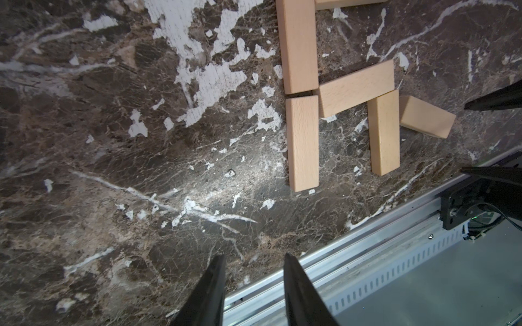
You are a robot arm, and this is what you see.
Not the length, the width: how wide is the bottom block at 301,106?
About 0.031 m.
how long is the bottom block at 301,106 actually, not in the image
It measures roughly 0.088 m.
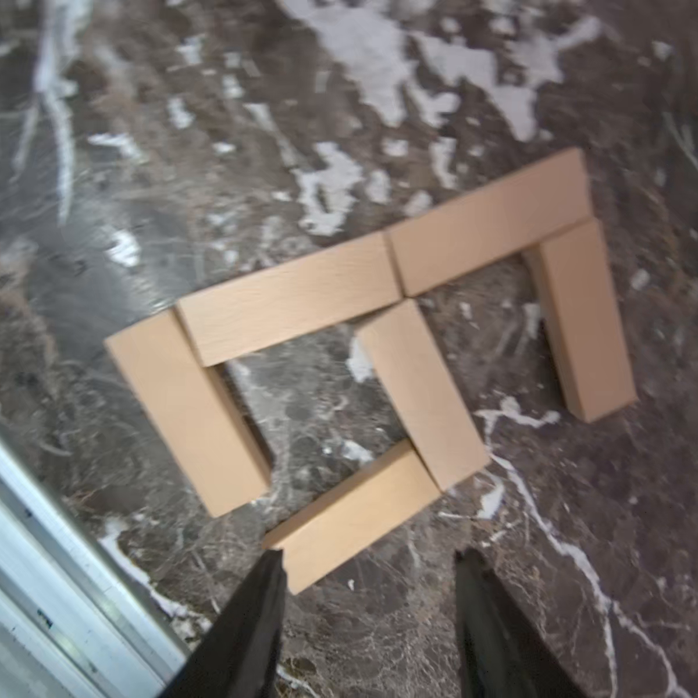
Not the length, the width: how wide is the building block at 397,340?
About 0.030 m.
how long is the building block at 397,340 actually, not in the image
It measures roughly 0.090 m.
